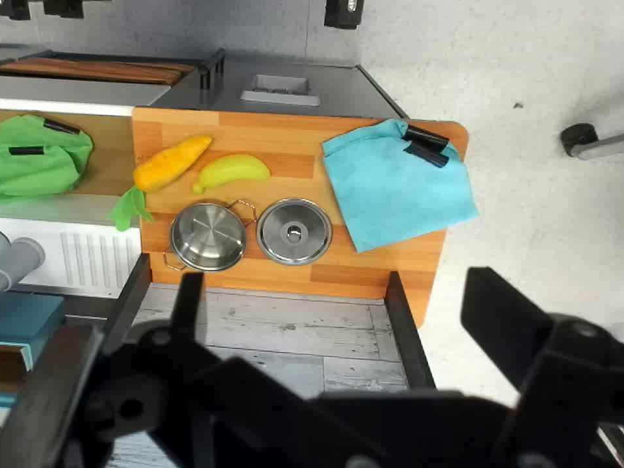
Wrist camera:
Prompt: Compute the depth of the lid in camera coordinates. Report lengths in cm. A rough figure will do. Say it as you would aloud.
Response: Sixty-one centimetres

Prompt: Depth comparison between the green cloth at pixel (15, 159) and the blue cloth at pixel (402, 189): which is farther?
Response: The green cloth

Prompt: Width across the blue cloth at pixel (402, 189), please. Report lengths in cm. A rough figure will do. Say it as you would aloud.
Response: Fourteen centimetres

Prompt: I'm wondering how far the yellow banana at pixel (233, 170) is from the pot at pixel (207, 236). Report lengths in cm. A rough figure will do. Say it as you would aloud.
Response: Eleven centimetres

Prompt: Estimate depth: the pot. Report lengths in cm. A rough figure will do. Say it as you would aloud.
Response: Sixty-two centimetres

